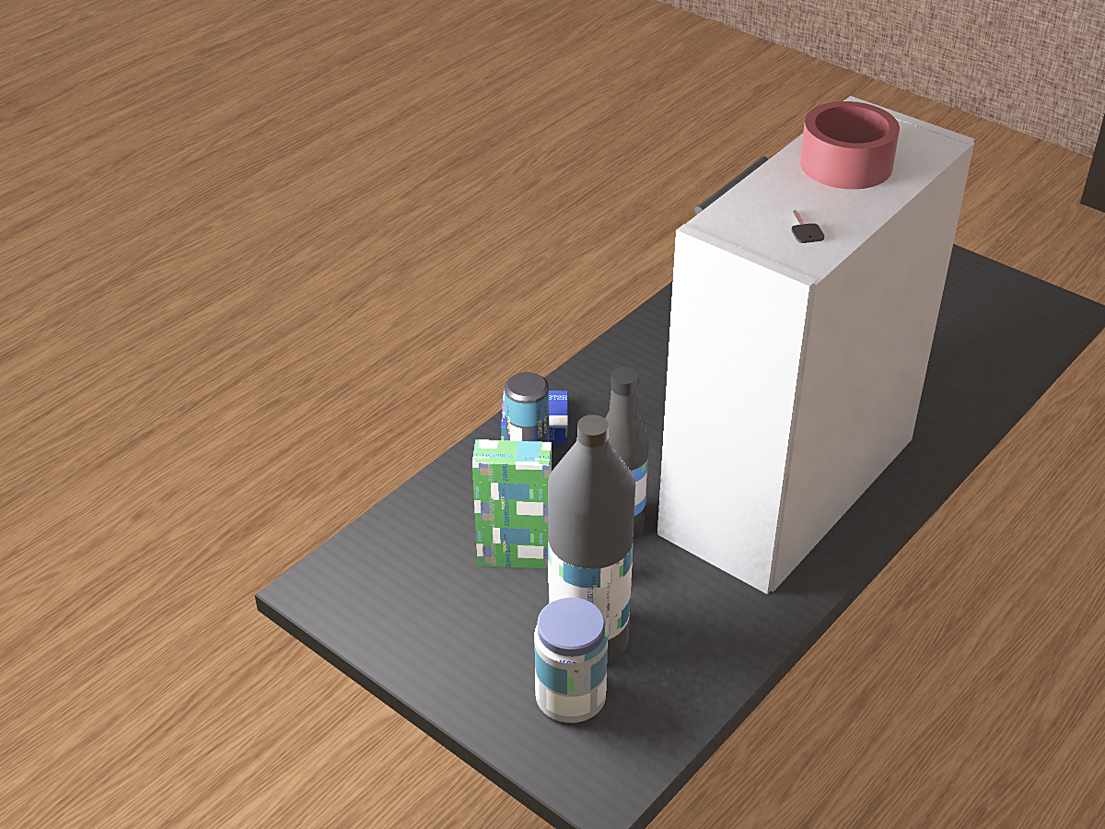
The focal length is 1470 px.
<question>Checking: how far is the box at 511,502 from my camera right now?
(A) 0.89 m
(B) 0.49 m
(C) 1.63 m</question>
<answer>C</answer>
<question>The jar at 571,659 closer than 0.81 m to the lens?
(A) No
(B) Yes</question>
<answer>A</answer>
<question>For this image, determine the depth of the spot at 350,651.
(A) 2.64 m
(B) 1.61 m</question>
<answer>B</answer>
